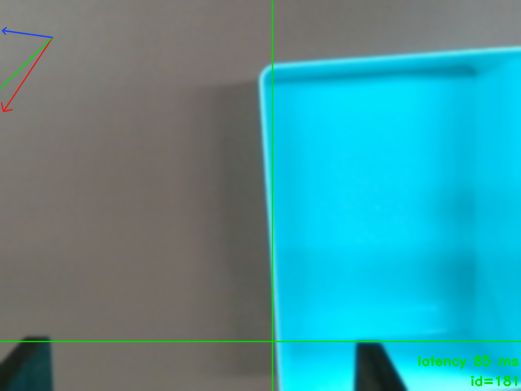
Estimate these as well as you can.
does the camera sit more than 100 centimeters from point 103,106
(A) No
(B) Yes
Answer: (A)
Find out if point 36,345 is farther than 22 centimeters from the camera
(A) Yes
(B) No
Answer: (B)
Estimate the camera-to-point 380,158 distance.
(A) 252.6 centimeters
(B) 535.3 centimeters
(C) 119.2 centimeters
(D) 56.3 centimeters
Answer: (D)
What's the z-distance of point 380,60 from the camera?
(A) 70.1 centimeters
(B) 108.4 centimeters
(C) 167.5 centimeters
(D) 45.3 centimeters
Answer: (D)
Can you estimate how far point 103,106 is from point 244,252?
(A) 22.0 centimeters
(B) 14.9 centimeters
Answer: (A)
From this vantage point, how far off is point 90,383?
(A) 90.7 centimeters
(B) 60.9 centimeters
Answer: (B)
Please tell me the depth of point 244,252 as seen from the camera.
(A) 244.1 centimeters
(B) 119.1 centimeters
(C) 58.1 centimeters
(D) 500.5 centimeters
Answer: (C)
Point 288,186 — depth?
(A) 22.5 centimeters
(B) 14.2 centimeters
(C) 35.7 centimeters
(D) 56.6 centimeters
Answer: (D)
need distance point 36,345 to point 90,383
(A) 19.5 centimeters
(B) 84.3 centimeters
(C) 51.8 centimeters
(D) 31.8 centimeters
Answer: (C)
